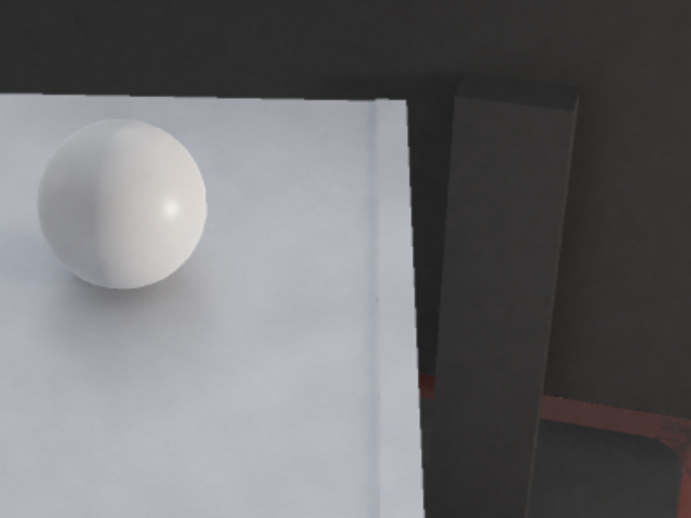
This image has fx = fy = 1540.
Pixel (183, 463) lies at roughly 45.1 cm from the camera.
Pixel (607, 137) lies at roughly 74.5 cm from the camera.
The ball @ (121, 204) lies at roughly 49.0 cm from the camera.
The monitor @ (581, 111) lies at roughly 74.1 cm from the camera.
Pixel (583, 396) lies at roughly 82.9 cm from the camera.
